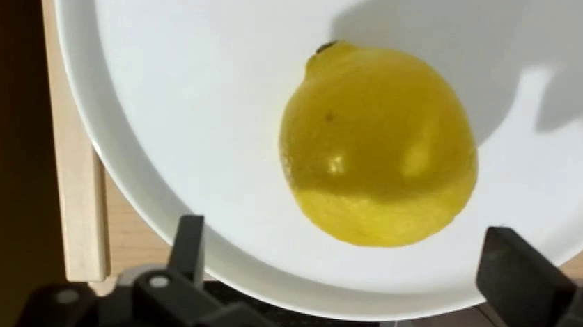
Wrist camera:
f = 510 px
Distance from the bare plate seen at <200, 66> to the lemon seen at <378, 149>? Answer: 8.3 cm or so.
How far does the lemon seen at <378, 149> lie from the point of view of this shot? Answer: Its depth is about 15.4 cm.
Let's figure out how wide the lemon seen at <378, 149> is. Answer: Approximately 6.5 cm.
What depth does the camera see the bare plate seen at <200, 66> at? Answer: I'd estimate 20.0 cm.
